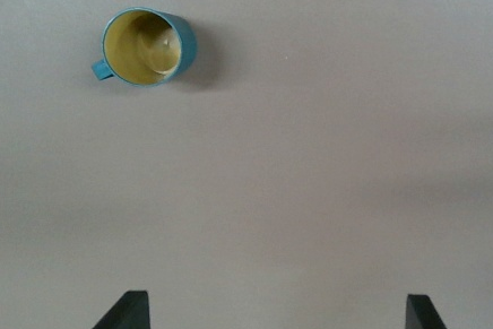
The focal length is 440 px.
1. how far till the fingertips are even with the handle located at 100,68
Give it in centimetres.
32.1
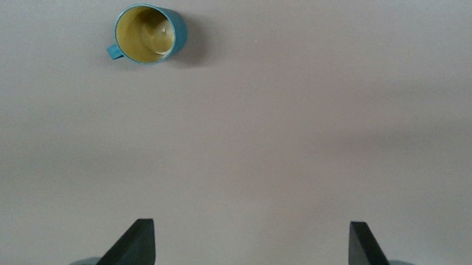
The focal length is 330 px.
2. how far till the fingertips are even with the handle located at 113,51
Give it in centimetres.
31.9
